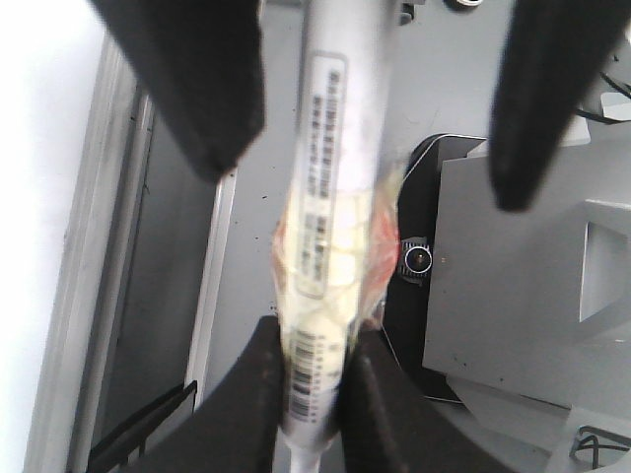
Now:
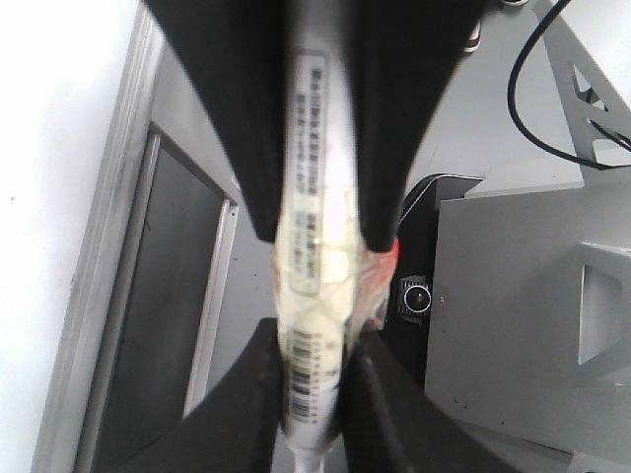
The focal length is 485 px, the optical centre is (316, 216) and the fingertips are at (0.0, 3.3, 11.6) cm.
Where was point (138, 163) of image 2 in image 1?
[128, 115]
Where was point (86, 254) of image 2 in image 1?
[78, 209]
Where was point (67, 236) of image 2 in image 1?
[57, 188]
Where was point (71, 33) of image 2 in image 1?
out of view
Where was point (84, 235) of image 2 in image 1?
[75, 189]
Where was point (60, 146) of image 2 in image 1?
[44, 97]
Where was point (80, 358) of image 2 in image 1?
[76, 315]
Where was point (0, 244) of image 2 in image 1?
out of view
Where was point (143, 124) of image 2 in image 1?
[132, 74]
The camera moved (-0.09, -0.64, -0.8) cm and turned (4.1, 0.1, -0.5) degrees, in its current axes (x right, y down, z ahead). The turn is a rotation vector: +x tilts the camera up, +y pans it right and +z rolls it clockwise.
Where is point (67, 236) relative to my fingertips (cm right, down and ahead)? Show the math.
In image 1: (57, 188)
Lens distortion: small, but the shift is too small to rely on once the turn is undone
Estimated depth ≈ 24.6 cm
Right of the camera = (x - centre x) × depth / focal length = (67 - 316) × 24.6 / 485 = -12.6 cm
Down from the camera = (y - centre y) × depth / focal length = (236 - 216) × 24.6 / 485 = 1.0 cm
Offset = (right, down, depth) - fingertips = (-12.6, 1.0, 24.6) - (0.0, 3.3, 11.6) = (-12.6, -2.3, 13.0) cm
Between the fingers? no
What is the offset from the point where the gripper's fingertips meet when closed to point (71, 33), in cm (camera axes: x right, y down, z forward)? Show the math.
In image 1: out of view, so can't triangulate
Estimated depth ≈ 24.4 cm
Right of the camera ≈ -12.2 cm
Down from the camera ≈ -9.1 cm
Offset = (right, down, depth) - fingertips = (-12.2, -9.1, 24.4) - (0.0, 3.3, 11.6) = (-12.2, -12.4, 12.8) cm
Between the fingers? no
